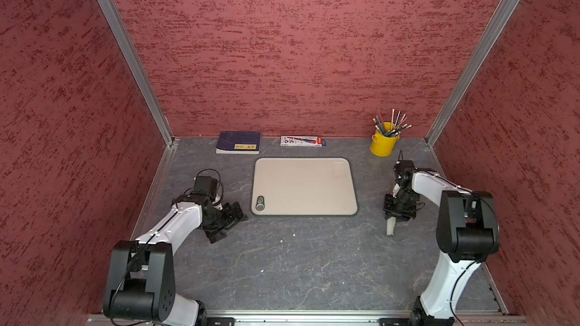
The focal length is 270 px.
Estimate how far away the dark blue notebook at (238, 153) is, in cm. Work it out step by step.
True size ≈ 17.9 cm
Endpoints: (217, 153), (258, 153)
Size in the image = 258 − 217 = 41 px
Depth = focal length × true size / size in the image = 270 × 17.9 / 41 = 117.9 cm
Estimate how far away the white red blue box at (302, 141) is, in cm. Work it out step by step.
True size ≈ 21.1 cm
Endpoints: (278, 141), (326, 141)
Size in the image = 326 − 278 = 48 px
Depth = focal length × true size / size in the image = 270 × 21.1 / 48 = 118.7 cm
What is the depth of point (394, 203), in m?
0.883
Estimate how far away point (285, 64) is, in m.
0.981
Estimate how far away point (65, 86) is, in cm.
68.6
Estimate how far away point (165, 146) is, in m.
1.259
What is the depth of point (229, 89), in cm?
107.2
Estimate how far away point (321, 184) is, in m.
1.069
